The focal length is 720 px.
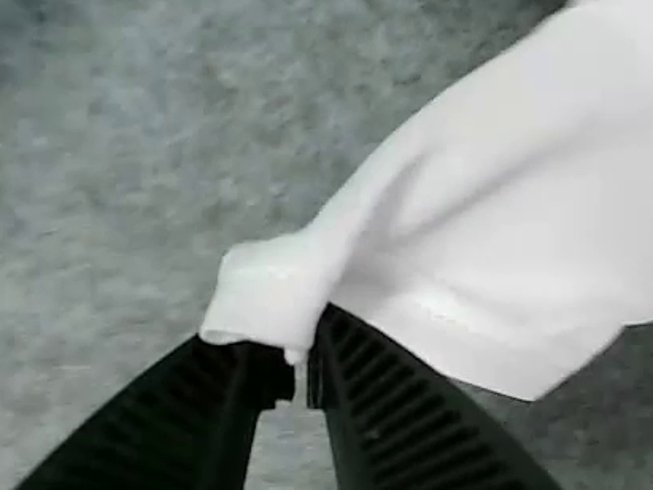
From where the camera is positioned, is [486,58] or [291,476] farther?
[291,476]

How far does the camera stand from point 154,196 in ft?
0.72

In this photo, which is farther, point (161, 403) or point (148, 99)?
point (148, 99)

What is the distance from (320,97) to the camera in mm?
208

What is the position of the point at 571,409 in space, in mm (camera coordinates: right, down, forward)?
(81, 54, 245)

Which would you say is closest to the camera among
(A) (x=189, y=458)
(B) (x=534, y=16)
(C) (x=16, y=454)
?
(A) (x=189, y=458)

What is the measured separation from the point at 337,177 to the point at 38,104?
9.0 cm

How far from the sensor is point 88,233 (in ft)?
0.73

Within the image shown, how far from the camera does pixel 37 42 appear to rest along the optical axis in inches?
7.96

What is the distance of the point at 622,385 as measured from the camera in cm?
24.1

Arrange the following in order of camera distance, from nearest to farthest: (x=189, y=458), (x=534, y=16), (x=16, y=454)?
(x=189, y=458) → (x=534, y=16) → (x=16, y=454)

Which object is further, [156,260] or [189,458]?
[156,260]

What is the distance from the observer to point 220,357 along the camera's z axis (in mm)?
114

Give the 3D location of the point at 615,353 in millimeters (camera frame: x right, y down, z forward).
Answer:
(93, 35, 237)

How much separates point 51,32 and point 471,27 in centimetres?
11.8

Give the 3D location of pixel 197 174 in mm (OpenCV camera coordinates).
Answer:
(-39, -21, 216)

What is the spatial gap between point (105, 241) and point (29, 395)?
0.06 m

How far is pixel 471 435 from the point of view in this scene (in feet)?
0.31

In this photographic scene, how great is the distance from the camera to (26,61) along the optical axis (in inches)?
8.04

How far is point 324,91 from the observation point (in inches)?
8.17

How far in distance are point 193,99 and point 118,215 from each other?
0.142ft

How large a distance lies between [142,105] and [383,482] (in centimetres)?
15.1

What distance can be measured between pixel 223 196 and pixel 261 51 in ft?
0.15
